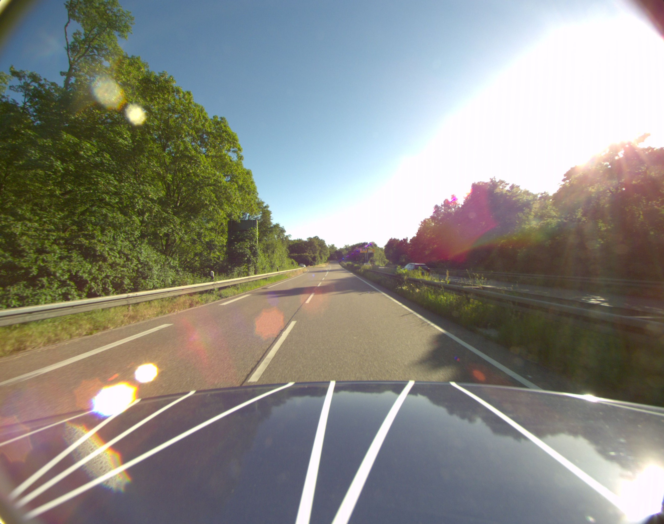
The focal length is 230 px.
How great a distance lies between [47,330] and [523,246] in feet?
107

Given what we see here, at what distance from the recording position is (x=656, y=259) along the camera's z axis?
502 inches

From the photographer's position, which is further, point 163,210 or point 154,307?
point 163,210

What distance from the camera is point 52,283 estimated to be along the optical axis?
6.64 meters

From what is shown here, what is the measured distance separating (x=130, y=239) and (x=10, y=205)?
12.6 ft

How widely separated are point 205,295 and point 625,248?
915 inches

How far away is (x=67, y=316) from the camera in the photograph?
207 inches

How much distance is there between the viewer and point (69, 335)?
5.03 m

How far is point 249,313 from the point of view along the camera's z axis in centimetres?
810

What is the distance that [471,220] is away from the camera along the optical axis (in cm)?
3208

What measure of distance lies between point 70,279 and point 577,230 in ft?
89.1

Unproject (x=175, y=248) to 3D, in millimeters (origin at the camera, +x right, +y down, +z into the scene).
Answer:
(-10830, -1099, 16045)

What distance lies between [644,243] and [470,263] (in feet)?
82.1

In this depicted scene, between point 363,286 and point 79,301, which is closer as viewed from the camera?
point 79,301

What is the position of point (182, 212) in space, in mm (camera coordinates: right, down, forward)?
(-9906, -3419, 15285)

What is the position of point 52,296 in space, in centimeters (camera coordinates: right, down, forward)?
(-802, 90, 667)

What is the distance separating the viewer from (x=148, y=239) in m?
14.7

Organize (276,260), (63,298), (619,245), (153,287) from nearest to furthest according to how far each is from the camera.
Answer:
(63,298), (153,287), (619,245), (276,260)

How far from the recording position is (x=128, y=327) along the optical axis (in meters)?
6.25

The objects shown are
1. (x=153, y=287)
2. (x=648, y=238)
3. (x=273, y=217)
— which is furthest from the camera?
(x=273, y=217)

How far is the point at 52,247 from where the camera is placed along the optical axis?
7.50m

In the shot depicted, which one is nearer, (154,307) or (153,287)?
(154,307)

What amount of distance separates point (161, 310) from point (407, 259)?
255 feet
